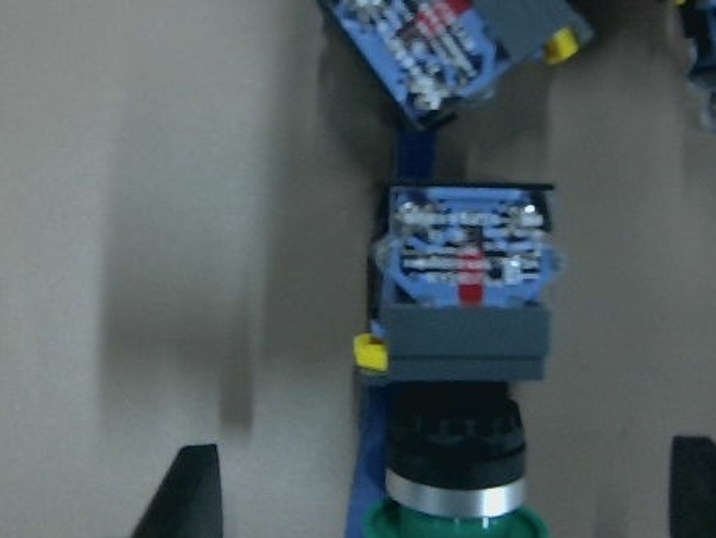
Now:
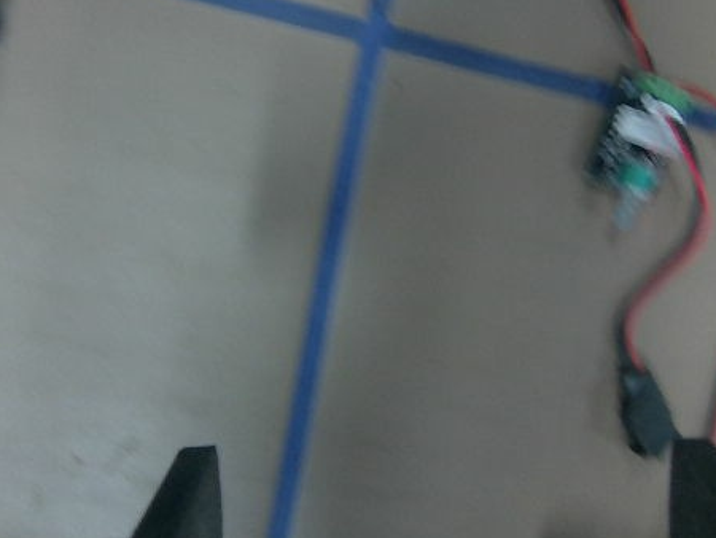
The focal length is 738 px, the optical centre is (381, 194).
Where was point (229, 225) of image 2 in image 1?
out of view
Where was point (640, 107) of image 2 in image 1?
out of view
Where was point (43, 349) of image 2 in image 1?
out of view
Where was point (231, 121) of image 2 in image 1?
out of view
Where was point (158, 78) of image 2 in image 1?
out of view
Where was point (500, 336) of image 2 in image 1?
out of view
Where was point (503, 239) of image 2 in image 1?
out of view
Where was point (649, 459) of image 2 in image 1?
out of view
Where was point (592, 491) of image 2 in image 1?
out of view
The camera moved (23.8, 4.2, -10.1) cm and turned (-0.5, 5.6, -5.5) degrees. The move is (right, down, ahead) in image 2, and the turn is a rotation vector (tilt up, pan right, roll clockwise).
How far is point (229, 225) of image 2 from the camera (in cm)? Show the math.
Match in image 1: out of view, so can't triangulate
Estimated depth: about 30.7 cm
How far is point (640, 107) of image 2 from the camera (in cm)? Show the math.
Match in image 1: out of view, so can't triangulate
Estimated depth: about 31.8 cm
